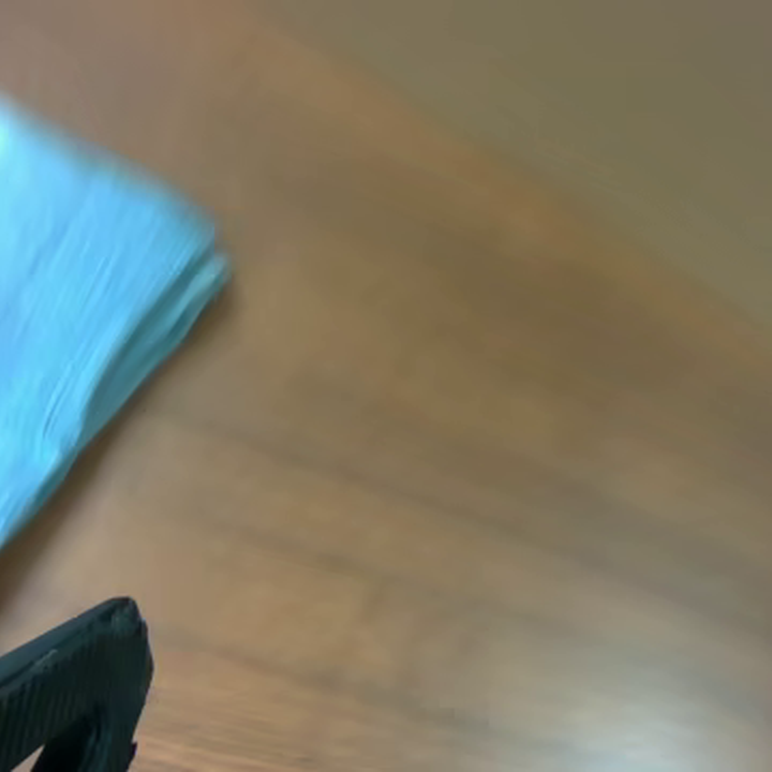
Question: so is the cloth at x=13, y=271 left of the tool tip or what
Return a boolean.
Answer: True

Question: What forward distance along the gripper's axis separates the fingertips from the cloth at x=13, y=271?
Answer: Around 20.8 centimetres

